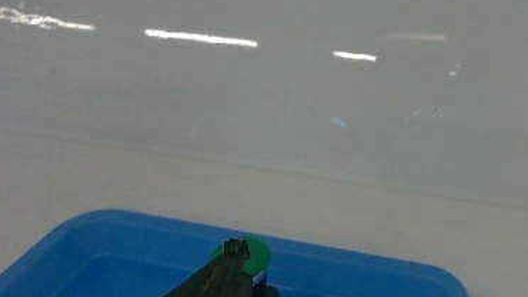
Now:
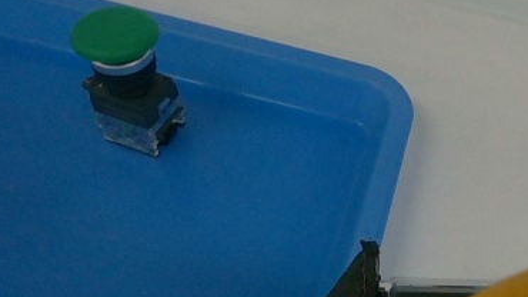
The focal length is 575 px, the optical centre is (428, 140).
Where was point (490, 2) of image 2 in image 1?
out of view
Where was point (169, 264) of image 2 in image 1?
out of view
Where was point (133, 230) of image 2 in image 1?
out of view
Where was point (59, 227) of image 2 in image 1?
out of view
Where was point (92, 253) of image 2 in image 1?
out of view
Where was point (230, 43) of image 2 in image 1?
[319, 255]
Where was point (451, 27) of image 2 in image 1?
[497, 222]
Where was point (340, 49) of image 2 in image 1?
[405, 250]
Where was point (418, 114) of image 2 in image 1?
out of view
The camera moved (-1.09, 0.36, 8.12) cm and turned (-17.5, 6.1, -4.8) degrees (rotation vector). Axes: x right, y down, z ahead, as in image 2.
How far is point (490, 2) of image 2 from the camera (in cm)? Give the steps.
Same point in image 1: out of view, so can't triangulate
Depth ≈ 48.3 cm
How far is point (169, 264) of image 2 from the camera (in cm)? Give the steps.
Same point in image 1: out of view, so can't triangulate
Depth ≈ 27.4 cm
